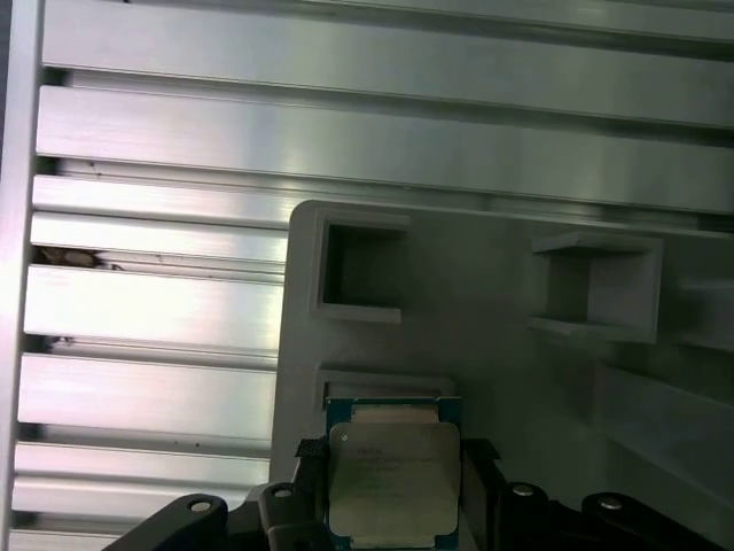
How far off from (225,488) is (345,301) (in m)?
0.101

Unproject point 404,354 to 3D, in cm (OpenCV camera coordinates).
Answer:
(1.6, 3.2, 19.8)

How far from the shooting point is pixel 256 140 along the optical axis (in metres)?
0.201

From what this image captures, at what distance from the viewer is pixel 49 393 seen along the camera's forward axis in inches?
7.88

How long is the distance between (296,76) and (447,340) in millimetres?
135

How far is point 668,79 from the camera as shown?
0.679 feet

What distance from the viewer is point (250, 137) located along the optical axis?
20.1cm

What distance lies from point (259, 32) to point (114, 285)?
13.0cm

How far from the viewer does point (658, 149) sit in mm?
207

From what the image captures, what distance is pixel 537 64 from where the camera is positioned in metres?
0.205

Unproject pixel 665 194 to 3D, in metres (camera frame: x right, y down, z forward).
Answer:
(0.138, -0.040, 0.208)

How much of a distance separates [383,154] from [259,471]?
6.02 inches

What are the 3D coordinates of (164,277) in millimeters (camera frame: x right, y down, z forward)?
(-90, -2, 201)

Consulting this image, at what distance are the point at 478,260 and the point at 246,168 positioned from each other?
0.363 feet

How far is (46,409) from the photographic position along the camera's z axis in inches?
7.88

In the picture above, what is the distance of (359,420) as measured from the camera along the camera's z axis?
142 millimetres

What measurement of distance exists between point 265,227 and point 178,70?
80 millimetres

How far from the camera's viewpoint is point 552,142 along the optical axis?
20.6 centimetres
